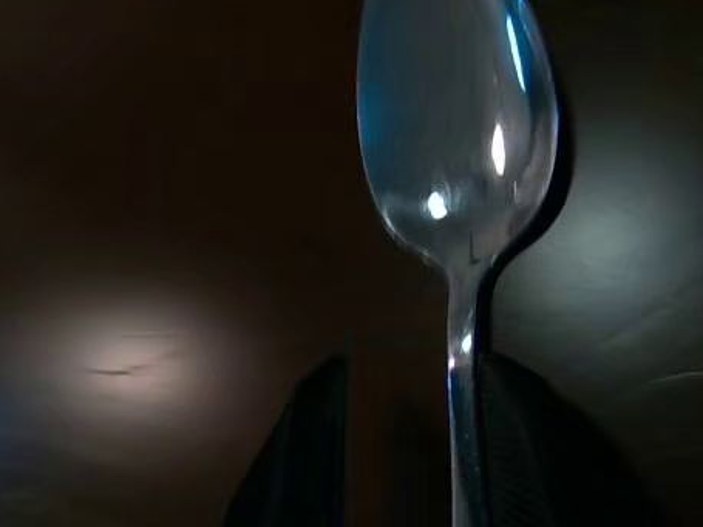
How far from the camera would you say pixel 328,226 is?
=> 151 millimeters.
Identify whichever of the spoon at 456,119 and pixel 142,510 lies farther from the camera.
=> Pixel 142,510.
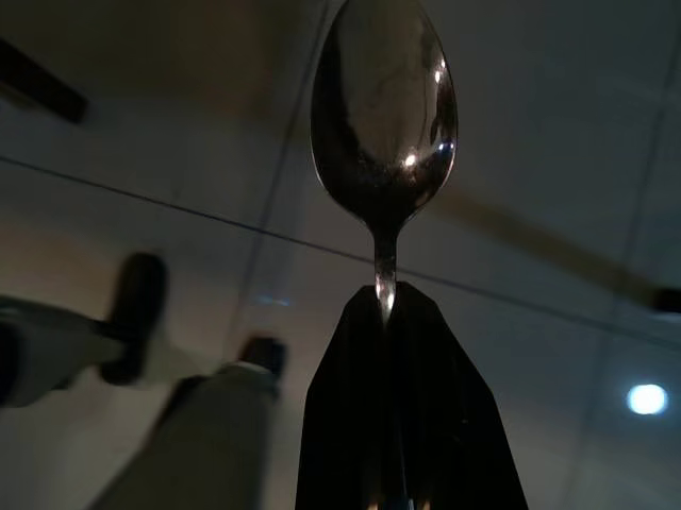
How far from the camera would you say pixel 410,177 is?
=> 108 millimeters.
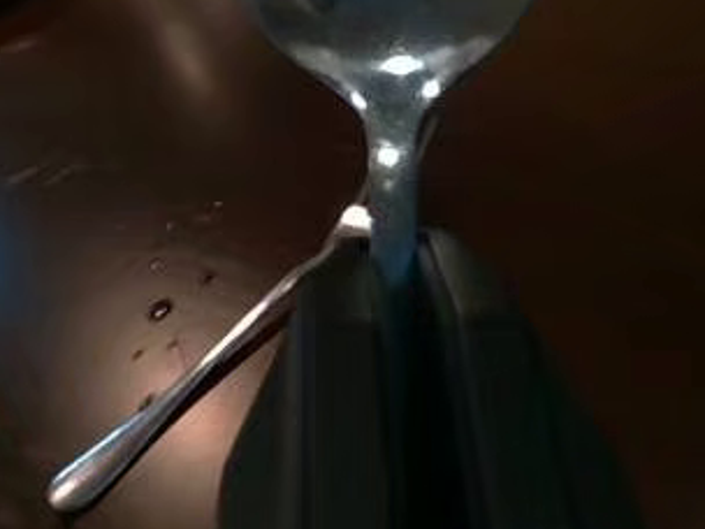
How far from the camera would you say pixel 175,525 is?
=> 301 millimeters.
